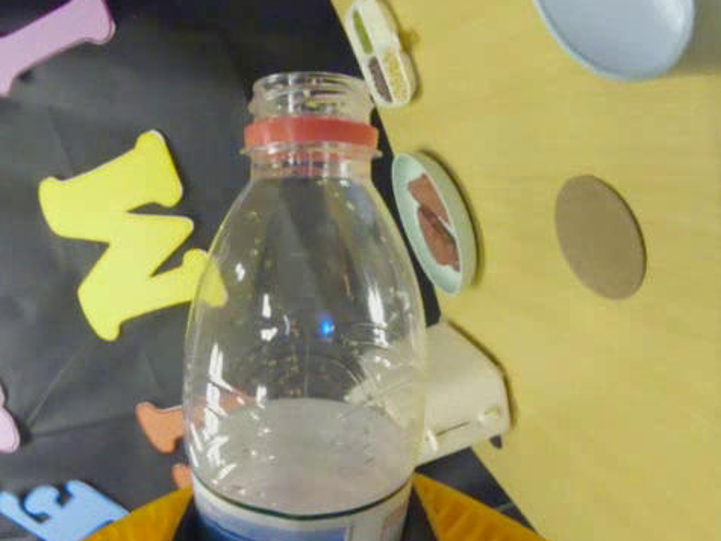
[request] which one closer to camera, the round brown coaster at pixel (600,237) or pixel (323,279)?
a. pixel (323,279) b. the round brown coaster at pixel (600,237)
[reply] a.
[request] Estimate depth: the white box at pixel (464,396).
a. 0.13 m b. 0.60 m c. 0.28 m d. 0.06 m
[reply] b.
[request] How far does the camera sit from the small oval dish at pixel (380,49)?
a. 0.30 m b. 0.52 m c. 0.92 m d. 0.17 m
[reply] b.
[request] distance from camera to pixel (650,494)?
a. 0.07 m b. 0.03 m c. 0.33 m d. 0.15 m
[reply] c.
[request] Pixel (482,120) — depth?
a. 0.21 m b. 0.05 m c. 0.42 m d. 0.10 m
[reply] c.
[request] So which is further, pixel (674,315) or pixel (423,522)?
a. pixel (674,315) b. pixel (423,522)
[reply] a.
